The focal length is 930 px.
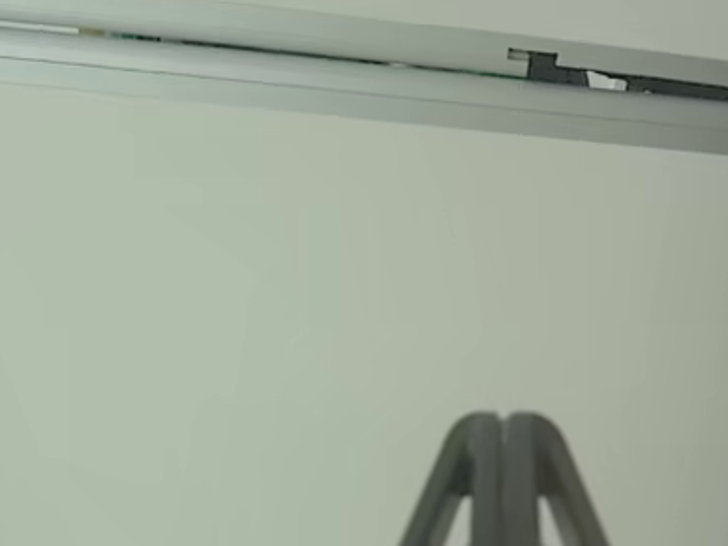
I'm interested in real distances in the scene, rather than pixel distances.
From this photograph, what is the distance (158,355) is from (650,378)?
0.423 meters

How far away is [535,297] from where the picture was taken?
2.416 ft

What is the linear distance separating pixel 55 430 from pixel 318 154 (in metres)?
0.377

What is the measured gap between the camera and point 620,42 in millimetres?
648

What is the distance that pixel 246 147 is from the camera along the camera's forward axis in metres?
0.727

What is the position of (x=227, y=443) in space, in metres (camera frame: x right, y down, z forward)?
(-0.126, 0.156, 0.858)

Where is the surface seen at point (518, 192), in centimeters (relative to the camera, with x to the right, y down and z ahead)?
(11.6, -6.2, 70.1)

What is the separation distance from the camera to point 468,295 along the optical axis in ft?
2.453

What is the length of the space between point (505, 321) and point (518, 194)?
11.1cm

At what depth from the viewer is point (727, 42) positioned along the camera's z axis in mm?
635

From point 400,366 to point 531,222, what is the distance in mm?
174

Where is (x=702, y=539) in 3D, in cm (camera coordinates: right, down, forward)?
(32.0, 25.2, 82.3)

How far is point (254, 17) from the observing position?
2.243 feet

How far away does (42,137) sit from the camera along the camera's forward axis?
0.751 metres

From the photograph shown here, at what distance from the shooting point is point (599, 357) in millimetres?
751

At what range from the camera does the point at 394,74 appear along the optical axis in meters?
0.688

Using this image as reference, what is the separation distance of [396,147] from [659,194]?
20.0 cm
